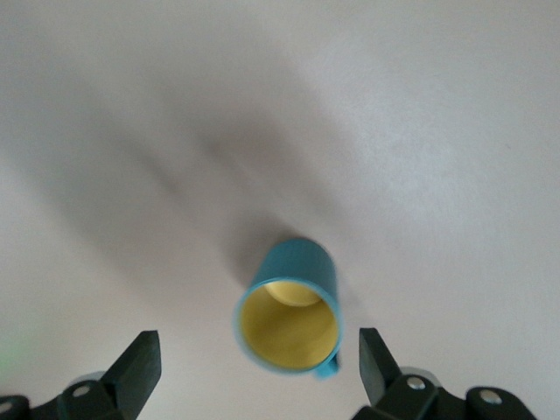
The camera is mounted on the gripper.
Please estimate the fingertips' distance from the cup. Report lengths in millimeters. Write numbers in words.
one hundred sixty millimetres
